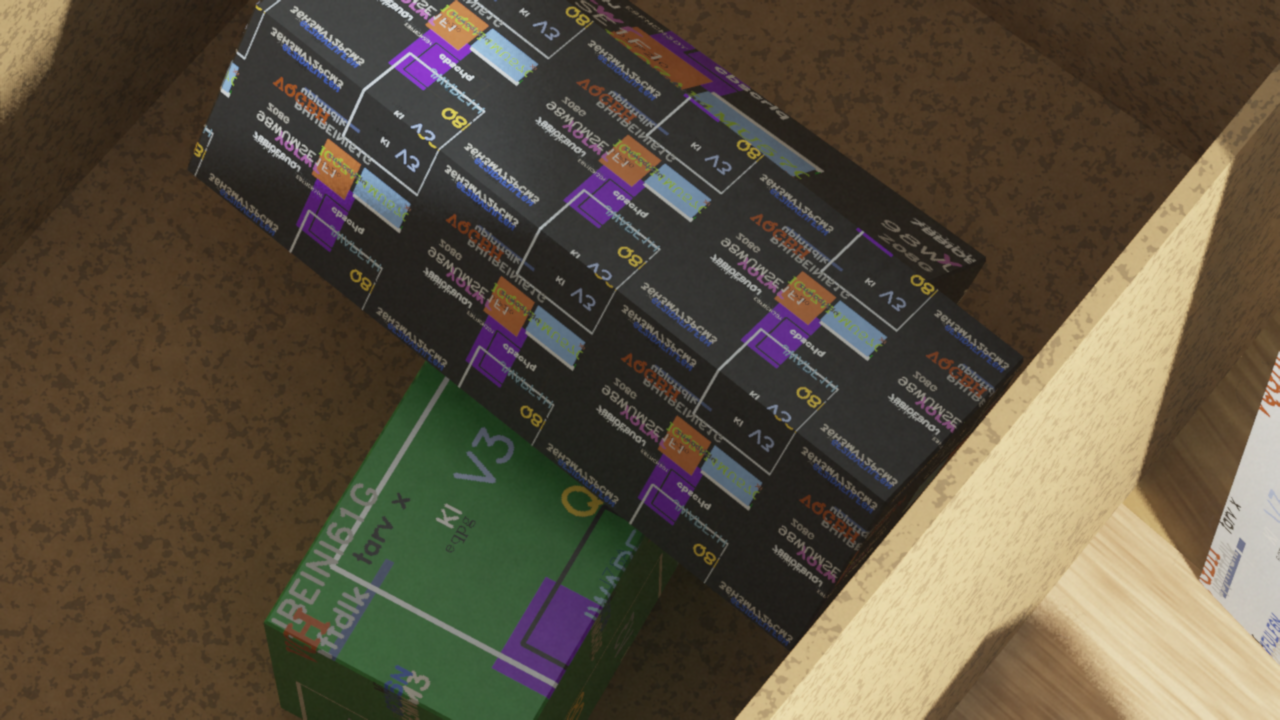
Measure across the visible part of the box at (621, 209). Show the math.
Actual span ~ 9.7 cm
Opposite edges: (472, 396), (703, 107)
Apparent span = sqrt((703 - 472)**2 + (396 - 107)**2) = 370 px
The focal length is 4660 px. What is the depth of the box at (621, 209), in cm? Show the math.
Distance from the camera = focal length * actual span / apparent span = 4660 * 9.7 / 370 = 122.2 cm
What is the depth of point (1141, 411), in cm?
124.1
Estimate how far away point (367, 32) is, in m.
1.197
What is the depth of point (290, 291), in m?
1.337
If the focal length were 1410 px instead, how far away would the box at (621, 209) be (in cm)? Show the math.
Distance from the camera = focal length * actual span / apparent span = 1410 * 9.7 / 370 = 37.0 cm
